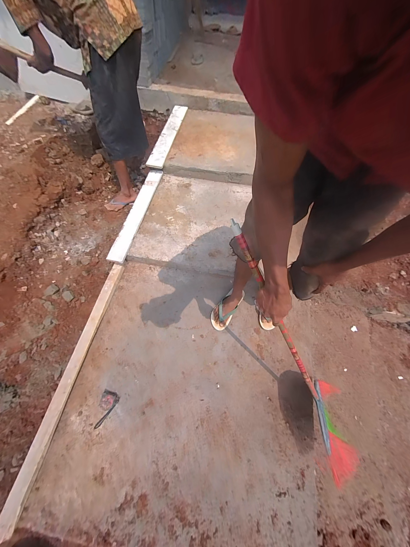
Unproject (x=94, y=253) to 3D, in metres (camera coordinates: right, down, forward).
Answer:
(-0.783, -0.140, 1.341)

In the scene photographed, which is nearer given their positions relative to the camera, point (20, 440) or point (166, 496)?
point (166, 496)

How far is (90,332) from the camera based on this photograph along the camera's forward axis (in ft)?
3.34

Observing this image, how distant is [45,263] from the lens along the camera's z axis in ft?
4.25

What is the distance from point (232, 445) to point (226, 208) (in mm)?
1331

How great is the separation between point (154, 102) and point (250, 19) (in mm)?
2103

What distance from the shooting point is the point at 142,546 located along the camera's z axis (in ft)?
2.43

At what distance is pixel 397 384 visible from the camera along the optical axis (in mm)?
1260

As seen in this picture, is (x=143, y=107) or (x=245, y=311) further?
(x=143, y=107)

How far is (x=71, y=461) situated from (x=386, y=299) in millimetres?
2003

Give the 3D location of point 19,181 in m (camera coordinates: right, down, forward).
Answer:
(-1.452, -0.724, 1.476)

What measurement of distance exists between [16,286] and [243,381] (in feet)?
4.96

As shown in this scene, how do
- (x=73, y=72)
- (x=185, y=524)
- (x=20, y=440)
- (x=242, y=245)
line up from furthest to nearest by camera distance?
(x=73, y=72), (x=20, y=440), (x=185, y=524), (x=242, y=245)

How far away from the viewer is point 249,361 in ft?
3.31

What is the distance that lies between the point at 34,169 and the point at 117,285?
129.0 centimetres

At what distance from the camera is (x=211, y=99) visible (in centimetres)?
165.6

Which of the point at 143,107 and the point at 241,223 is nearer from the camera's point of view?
the point at 241,223

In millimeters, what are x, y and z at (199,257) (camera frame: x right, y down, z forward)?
(-36, -95, 1150)

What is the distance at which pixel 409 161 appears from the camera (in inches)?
8.76

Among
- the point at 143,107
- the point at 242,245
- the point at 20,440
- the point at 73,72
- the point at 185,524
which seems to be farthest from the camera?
the point at 143,107

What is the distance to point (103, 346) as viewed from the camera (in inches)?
40.89

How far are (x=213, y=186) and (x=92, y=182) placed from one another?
3.415ft

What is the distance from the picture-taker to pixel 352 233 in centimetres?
50.0
